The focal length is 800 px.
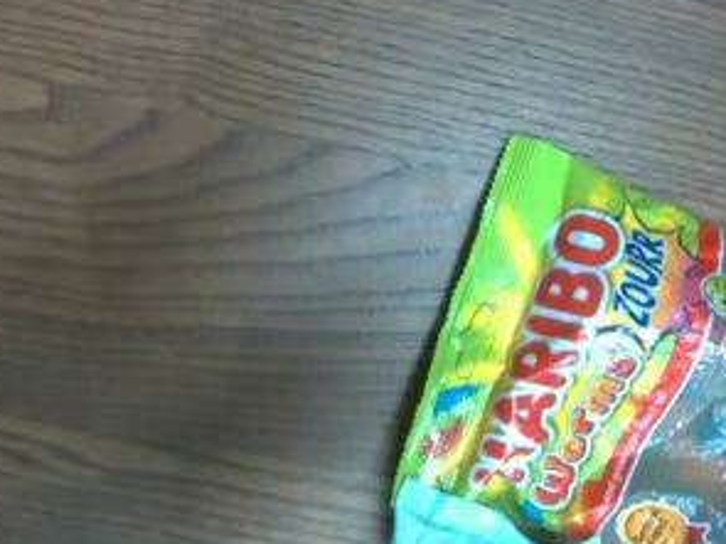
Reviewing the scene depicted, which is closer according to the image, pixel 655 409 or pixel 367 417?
pixel 655 409

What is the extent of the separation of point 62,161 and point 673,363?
231 mm

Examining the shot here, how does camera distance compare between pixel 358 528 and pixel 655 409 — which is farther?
pixel 358 528

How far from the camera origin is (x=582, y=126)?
1.010 feet

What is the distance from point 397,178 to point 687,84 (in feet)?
0.385

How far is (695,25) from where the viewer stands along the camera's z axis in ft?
1.016

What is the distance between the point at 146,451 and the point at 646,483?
18.7 centimetres

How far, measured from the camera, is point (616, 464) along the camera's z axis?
0.291m

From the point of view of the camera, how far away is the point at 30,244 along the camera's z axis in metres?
0.294

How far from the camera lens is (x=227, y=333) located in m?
0.301

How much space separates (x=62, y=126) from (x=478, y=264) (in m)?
0.159

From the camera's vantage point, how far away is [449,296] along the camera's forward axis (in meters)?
0.306

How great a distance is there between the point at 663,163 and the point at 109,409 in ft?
0.758

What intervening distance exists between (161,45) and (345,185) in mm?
83

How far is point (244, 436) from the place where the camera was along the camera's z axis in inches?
11.91

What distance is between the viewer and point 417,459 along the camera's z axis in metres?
0.289

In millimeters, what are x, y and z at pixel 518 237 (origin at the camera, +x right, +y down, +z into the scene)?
(57, -12, 298)

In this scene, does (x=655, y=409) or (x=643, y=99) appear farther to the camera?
(x=643, y=99)

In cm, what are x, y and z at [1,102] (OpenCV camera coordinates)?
(-13.0, -6.1, 29.1)

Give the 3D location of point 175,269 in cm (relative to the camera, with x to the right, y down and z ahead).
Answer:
(-6.9, -0.1, 29.8)

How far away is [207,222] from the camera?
0.979ft
